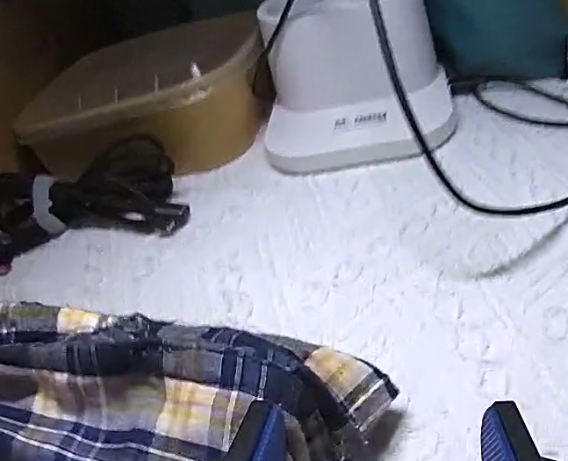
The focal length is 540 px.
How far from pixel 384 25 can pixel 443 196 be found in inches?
3.93

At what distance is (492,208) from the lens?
0.21m

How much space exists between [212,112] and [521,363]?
20.0 centimetres

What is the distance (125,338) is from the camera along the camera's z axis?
0.14m

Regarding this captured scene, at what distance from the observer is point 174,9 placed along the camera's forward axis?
0.36 m

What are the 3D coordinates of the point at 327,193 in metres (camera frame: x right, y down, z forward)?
(0.020, -0.018, 0.259)

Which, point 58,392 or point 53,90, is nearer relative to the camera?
point 58,392

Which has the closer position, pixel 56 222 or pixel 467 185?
pixel 467 185

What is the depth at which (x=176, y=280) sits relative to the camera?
0.24 meters

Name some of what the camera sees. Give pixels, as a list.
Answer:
- loose cable (519, 212)

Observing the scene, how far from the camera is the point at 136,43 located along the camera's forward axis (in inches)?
14.19

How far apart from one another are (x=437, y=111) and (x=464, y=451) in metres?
0.18

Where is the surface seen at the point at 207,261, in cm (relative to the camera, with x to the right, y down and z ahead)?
(-3.5, 1.4, 24.6)

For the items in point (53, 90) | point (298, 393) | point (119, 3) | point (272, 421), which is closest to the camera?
point (272, 421)

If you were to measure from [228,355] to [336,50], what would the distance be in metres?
0.20

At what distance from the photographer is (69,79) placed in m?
0.35

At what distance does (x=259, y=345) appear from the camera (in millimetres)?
137

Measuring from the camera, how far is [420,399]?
6.30 inches
